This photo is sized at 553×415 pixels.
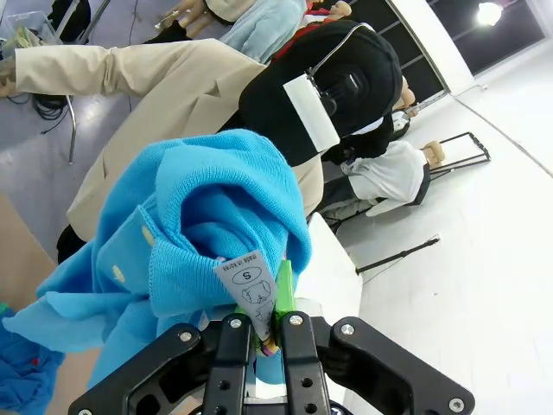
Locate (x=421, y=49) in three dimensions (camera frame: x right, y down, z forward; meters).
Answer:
(2.236, -2.593, 4.162)

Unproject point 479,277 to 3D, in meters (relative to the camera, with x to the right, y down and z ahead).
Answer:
(1.292, 0.414, 1.727)

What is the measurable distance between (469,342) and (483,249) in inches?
28.44

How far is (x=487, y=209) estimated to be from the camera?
2.079 metres

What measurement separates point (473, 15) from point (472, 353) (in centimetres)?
463.9

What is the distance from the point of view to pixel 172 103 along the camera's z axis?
1.488 ft

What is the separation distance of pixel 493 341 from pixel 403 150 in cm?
161.2

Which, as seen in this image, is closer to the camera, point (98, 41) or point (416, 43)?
point (98, 41)

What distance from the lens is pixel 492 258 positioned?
173.2cm

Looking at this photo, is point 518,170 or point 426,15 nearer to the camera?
point 518,170

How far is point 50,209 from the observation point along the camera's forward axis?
4.462 ft

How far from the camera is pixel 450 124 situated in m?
3.453

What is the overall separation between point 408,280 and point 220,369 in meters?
2.390

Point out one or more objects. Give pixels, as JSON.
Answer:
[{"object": "sky blue shirt", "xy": [199, 234]}]

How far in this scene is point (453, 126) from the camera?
3.372 m

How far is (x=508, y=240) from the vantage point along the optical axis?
171.7 cm

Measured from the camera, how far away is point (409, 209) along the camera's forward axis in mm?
2817

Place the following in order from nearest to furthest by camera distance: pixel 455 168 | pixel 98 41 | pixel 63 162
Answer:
pixel 63 162
pixel 98 41
pixel 455 168
